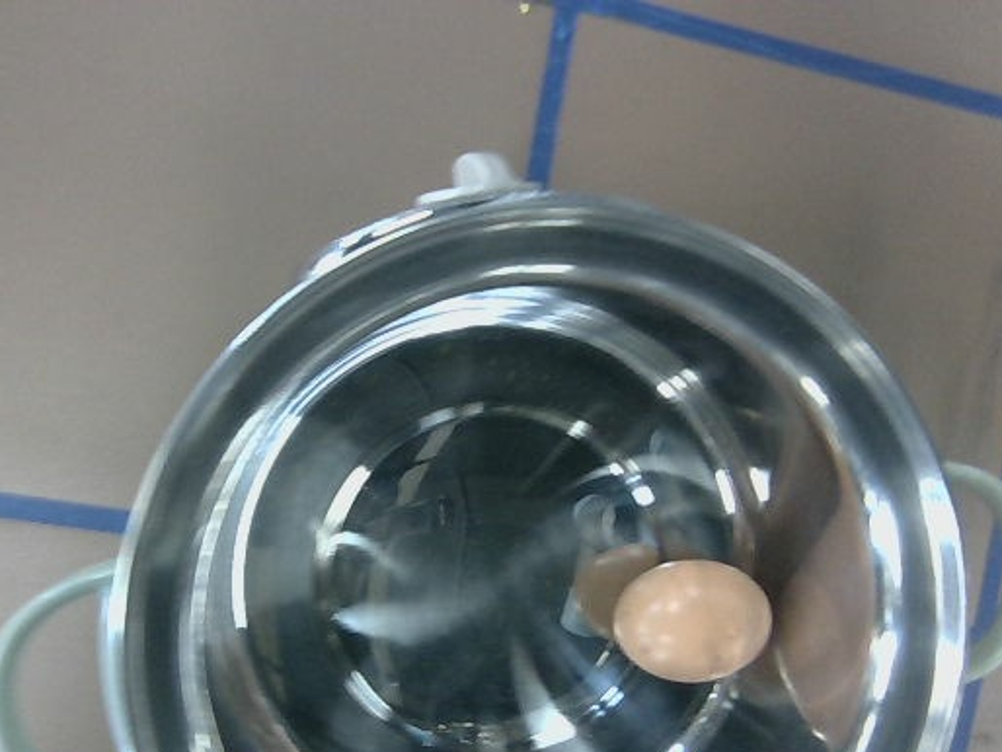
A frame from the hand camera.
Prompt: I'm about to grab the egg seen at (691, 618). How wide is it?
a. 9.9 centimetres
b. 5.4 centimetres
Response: b

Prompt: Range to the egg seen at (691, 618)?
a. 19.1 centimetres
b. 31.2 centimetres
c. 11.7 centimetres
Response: b

